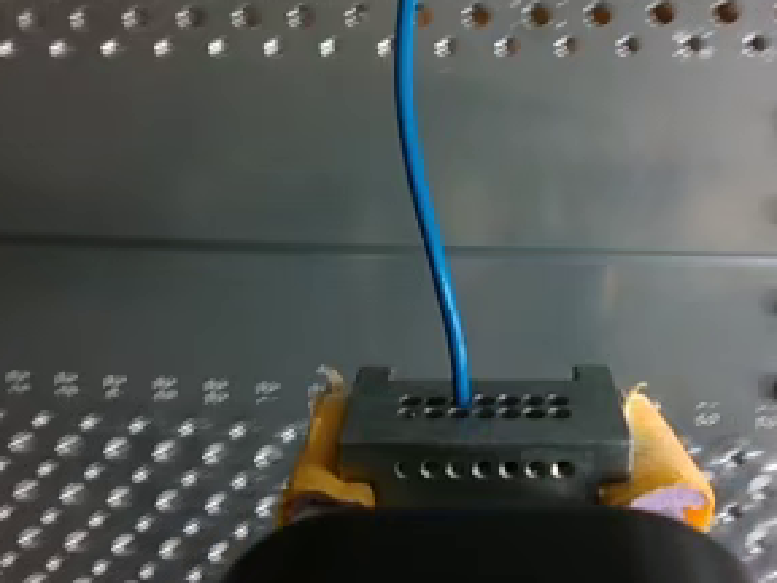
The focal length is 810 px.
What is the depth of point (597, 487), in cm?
11.8
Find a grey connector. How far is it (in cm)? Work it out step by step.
Position in the image: (484, 422)
Endpoints: (340, 438), (626, 434)
Size in pixels = sqrt((626 - 340)**2 + (438 - 434)**2) = 286 px
Actual size ~ 4.1 cm
Distance from the camera = focal length * actual size / size in pixels = 810 * 4.1 / 286 = 11.6 cm
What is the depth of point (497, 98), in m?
0.274
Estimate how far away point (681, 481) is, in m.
0.117
